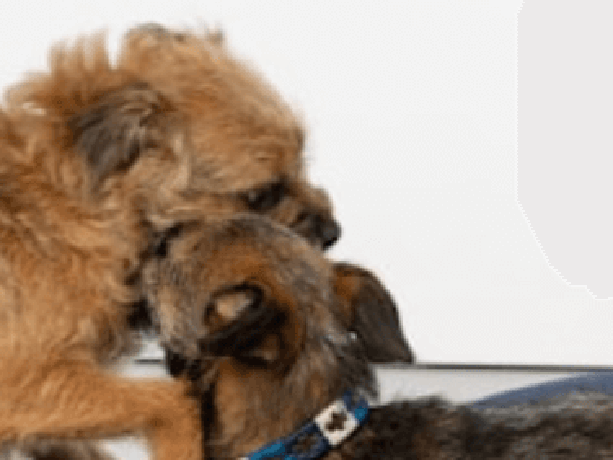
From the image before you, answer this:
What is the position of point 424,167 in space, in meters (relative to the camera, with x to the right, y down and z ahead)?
(0.35, -0.19, 8.89)

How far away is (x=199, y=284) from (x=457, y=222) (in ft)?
14.7

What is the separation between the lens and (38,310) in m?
4.81

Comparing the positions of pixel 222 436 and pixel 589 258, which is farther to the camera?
pixel 589 258

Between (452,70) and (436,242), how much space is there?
516 mm

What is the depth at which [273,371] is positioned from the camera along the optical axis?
14.7 ft

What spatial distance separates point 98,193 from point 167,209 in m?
0.12

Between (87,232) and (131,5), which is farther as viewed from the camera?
(131,5)

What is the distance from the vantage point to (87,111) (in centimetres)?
490

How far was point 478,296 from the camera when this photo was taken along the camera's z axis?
8.93 meters

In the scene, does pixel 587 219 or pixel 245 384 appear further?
pixel 587 219

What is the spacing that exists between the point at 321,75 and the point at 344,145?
0.73ft

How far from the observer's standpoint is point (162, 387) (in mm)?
4701

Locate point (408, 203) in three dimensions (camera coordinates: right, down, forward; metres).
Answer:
(0.31, -0.08, 8.91)

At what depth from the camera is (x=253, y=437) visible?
448cm

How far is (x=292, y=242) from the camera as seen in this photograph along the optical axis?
451cm

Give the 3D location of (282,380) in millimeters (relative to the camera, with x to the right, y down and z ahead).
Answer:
(-36, 228, 4472)

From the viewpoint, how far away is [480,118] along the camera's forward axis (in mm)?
8857

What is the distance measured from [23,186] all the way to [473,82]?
4.06 metres

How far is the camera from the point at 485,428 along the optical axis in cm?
461

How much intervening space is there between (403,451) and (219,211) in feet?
1.92
